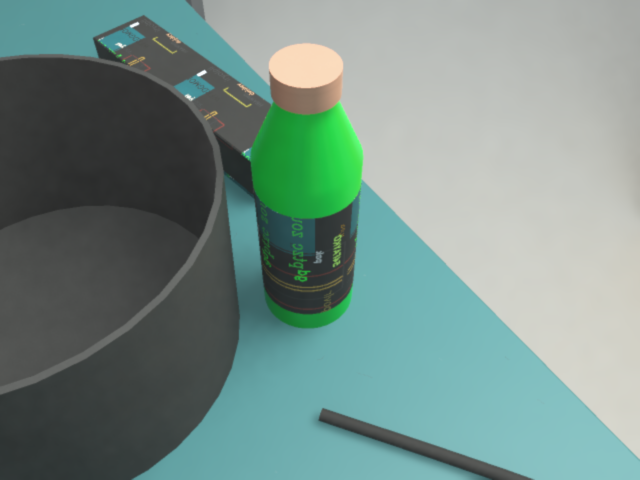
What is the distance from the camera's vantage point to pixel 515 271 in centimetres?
153.1

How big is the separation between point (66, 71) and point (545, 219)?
4.871 ft

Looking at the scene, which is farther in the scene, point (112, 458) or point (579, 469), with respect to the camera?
point (579, 469)

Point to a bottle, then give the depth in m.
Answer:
[307, 189], 0.276 m

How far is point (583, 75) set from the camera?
2031 mm

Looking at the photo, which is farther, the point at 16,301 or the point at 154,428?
the point at 16,301

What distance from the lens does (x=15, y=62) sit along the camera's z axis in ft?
1.091

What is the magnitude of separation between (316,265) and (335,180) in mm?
56

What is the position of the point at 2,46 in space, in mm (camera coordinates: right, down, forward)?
(-267, -163, 536)

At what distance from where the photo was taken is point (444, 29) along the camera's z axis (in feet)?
7.191

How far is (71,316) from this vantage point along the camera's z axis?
0.361 metres

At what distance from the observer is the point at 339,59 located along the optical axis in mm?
259

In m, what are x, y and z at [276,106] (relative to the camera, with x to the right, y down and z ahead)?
(-0.018, -0.056, 0.267)

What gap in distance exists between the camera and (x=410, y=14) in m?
2.250

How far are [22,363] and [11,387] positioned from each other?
14.2cm

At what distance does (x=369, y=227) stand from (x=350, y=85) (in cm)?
164.8

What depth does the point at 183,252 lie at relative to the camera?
39.2cm

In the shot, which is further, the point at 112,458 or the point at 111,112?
the point at 111,112
